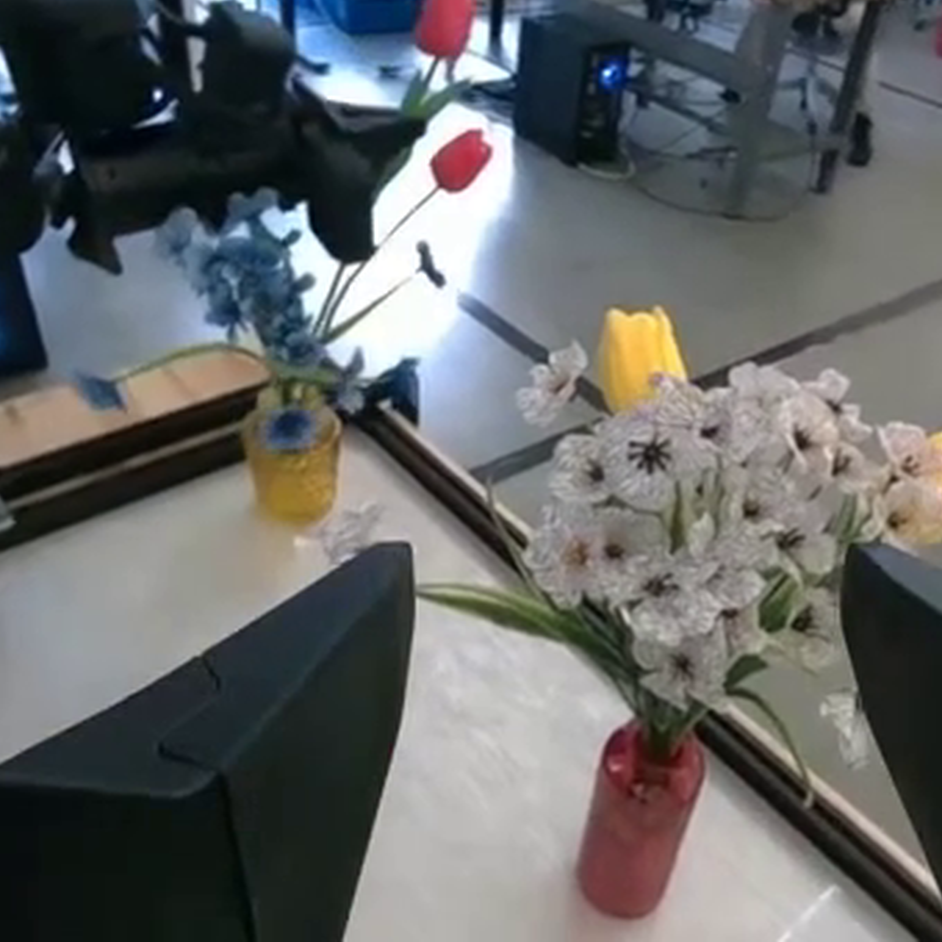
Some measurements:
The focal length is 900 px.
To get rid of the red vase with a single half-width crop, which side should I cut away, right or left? right
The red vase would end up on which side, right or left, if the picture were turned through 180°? left
